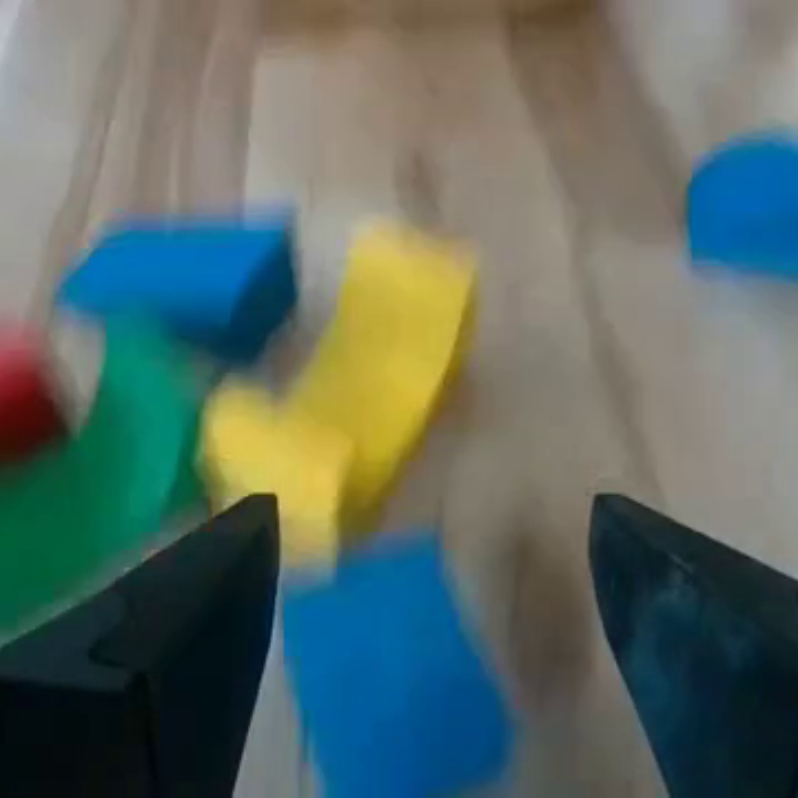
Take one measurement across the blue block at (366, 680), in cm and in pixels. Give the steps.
Physical span ≈ 2.9 cm
Edge pixels: (298, 701), (477, 648)
Apparent span = sqrt((477 - 298)^2 + (701 - 648)^2) = 187 px
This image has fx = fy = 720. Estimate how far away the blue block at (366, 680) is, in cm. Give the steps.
Distance from the camera = focal length * physical span / apparent span = 720 * 2.9 / 187 = 11.2 cm
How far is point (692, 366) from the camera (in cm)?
17.2
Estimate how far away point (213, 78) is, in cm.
23.9
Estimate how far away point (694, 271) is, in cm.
18.9
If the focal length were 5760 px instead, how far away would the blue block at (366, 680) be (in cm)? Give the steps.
Distance from the camera = focal length * physical span / apparent span = 5760 * 2.9 / 187 = 89.3 cm
